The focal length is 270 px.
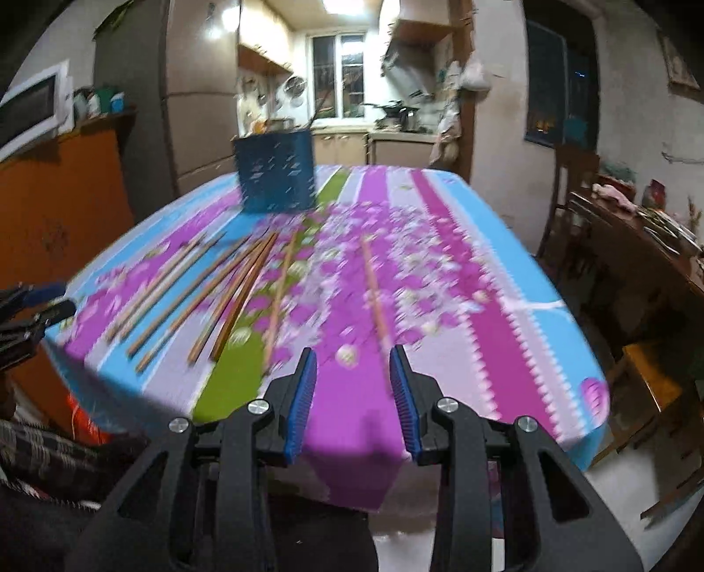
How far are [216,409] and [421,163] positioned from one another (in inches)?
71.80

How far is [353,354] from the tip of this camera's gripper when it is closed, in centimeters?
6.4

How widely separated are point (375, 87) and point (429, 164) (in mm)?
2185

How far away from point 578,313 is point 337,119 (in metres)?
3.423

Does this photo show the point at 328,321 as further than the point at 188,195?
No

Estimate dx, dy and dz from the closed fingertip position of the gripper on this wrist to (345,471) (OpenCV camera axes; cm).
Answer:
(-0.6, 6.3, -0.4)

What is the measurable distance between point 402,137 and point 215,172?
115.2cm

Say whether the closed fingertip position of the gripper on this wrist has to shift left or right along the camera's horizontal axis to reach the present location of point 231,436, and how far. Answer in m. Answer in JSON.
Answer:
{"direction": "left", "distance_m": 0.035}

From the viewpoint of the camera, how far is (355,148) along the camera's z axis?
280.9 cm

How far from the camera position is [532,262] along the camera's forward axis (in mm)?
297

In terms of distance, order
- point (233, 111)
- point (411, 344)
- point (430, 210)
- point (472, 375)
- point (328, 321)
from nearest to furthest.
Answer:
point (472, 375) → point (411, 344) → point (328, 321) → point (430, 210) → point (233, 111)

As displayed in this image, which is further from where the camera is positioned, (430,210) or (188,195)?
(188,195)

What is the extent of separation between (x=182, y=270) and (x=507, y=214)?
1.796 metres

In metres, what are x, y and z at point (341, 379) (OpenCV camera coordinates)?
(-0.009, 0.059, 0.174)

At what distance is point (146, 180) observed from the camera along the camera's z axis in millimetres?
815

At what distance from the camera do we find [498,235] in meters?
0.362

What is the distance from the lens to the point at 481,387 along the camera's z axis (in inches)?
6.41

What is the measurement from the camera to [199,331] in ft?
0.691

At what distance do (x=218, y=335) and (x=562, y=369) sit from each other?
0.284 meters

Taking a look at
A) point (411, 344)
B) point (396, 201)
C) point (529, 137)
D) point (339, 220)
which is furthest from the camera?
point (529, 137)

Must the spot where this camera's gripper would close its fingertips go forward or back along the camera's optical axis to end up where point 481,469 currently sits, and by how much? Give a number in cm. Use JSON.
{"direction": "back", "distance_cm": 8.0}

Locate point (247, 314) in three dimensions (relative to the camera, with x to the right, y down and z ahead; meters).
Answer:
(-0.096, 0.021, 0.229)

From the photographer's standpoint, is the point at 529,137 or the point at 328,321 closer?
the point at 328,321

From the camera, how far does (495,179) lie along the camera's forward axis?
138.5 cm

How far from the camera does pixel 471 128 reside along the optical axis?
122.5 centimetres

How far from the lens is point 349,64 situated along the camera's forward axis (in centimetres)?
262.1

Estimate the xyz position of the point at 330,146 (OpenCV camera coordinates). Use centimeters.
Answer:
(-27.1, -168.5, 281.7)
